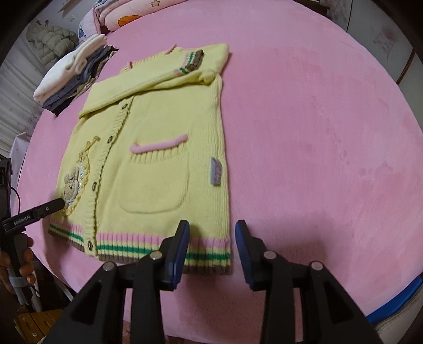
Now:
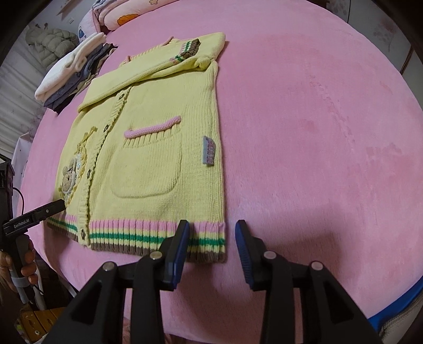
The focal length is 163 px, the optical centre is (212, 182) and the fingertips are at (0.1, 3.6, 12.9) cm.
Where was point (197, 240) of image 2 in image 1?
[205, 255]
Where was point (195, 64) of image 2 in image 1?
[199, 78]
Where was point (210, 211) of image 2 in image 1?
[217, 228]
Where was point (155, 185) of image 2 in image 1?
[163, 202]
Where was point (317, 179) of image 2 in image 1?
[313, 199]
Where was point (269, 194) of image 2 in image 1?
[270, 213]
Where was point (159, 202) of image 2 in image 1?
[167, 218]
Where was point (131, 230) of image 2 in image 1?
[140, 244]
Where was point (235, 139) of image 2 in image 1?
[239, 159]
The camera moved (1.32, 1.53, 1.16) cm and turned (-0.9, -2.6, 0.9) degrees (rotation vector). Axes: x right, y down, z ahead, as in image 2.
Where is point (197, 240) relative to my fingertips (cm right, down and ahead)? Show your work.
Match in image 1: (205, 255)
Lens distortion: small
With the camera's turn undone = (205, 255) rotated by (0.9, 2.6, -0.9) degrees = (214, 252)
Parallax in x = 214 - 197 = 17 px
Pixels from centre = 214 - 212 = 2 px
Depth = (focal length × move right - pixels from centre × move ahead) / parallax = (163 × 1.32 - 2 × 1.16) / 17 = (215.16 - 2.32) / 17 = 212.84 / 17 = 12.5 cm
Right of the camera ≈ -1.2 cm
Down from the camera ≈ 4.7 cm
From the fingertips = (right, down, depth) - fingertips = (-1.2, 4.7, 12.5) - (0.1, 3.6, 12.9) = (-1.3, 1.1, -0.4) cm
Between the fingers? yes
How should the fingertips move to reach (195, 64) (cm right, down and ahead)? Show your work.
Match in image 1: (199, 78)
Lens distortion: too large to triangulate
Estimated depth ≈ 18.6 cm
Right of the camera ≈ -2.5 cm
Down from the camera ≈ -16.6 cm
From the fingertips = (right, down, depth) - fingertips = (-2.5, -16.6, 18.6) - (0.1, 3.6, 12.9) = (-2.6, -20.2, 5.7) cm
Between the fingers? no
